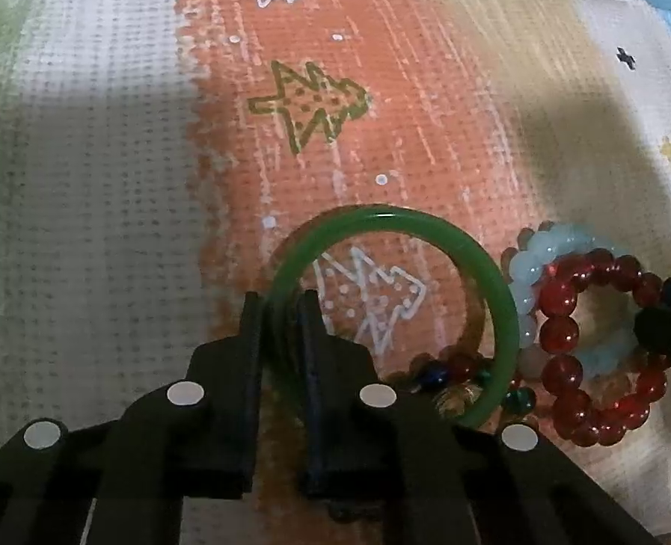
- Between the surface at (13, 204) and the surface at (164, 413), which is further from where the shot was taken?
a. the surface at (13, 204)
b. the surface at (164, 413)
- a.
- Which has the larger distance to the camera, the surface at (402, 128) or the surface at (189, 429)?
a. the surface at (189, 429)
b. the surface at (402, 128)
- b.
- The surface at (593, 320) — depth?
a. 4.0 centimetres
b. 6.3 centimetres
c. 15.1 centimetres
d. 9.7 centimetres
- c.
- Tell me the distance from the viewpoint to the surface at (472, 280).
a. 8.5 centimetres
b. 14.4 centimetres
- b.
